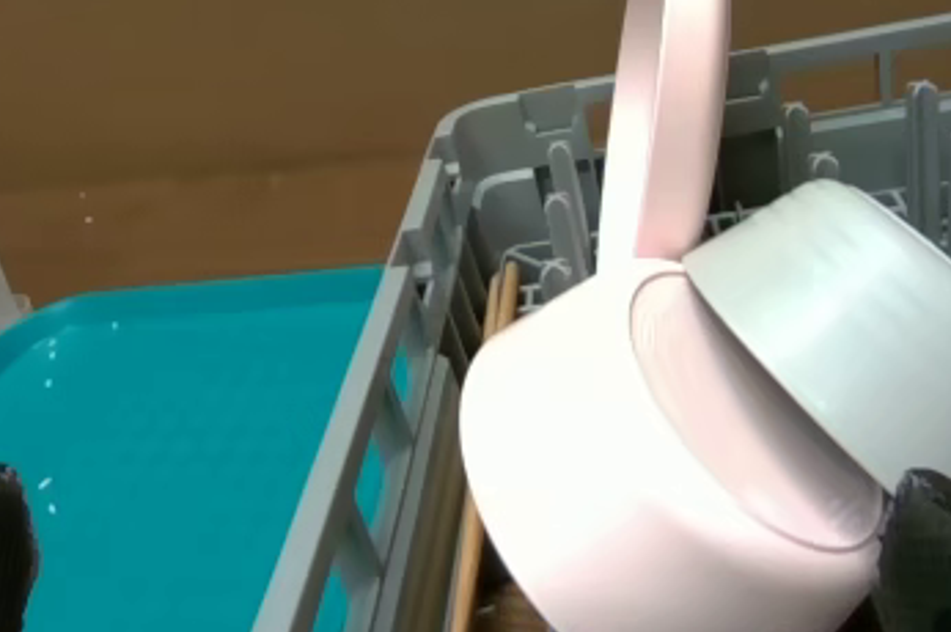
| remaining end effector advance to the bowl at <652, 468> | 83 millimeters. |
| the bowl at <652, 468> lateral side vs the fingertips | Right. |
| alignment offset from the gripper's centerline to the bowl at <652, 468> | Right: 44 millimeters, down: 68 millimeters. |
